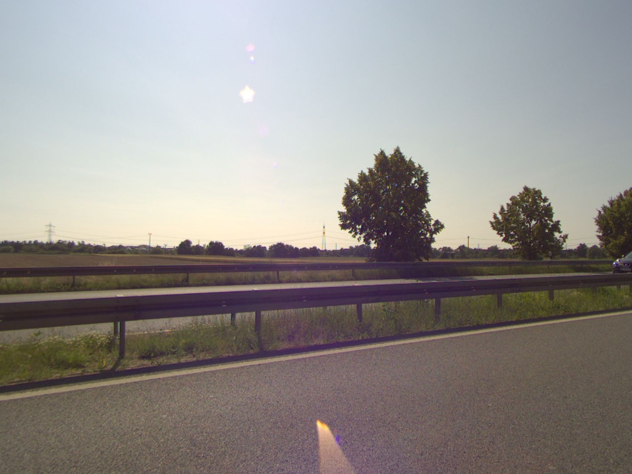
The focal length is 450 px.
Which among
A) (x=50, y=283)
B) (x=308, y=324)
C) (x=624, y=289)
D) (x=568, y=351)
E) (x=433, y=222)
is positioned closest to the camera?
(x=568, y=351)

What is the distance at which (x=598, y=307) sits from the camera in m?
10.4

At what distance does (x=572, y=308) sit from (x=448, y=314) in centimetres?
390

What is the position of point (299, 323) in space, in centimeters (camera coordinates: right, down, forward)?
(-27, 136, 726)

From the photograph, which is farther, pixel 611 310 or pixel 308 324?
pixel 611 310

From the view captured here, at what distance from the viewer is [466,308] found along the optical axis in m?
9.44

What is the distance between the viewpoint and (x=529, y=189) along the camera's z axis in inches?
1416

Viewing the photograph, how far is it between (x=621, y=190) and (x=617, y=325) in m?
45.7

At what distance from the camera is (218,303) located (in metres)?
6.14

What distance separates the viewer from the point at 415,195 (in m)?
26.4

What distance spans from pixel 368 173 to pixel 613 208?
3089 cm

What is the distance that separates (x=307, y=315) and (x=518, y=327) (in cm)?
364

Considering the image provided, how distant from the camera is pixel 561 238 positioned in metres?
36.2

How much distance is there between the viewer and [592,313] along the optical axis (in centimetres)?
957

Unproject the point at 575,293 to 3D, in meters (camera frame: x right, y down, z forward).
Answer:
(6.95, 1.45, 12.48)

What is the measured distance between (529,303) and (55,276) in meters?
14.5

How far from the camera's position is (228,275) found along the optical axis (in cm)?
1783

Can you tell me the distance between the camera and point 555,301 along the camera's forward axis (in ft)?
36.6

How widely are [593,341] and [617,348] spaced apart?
1.29ft

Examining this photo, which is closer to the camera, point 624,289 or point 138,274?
point 624,289

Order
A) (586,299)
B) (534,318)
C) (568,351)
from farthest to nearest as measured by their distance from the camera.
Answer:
(586,299) → (534,318) → (568,351)

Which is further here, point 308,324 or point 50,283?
point 50,283

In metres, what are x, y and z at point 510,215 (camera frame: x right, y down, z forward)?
(15.51, -1.63, 36.81)
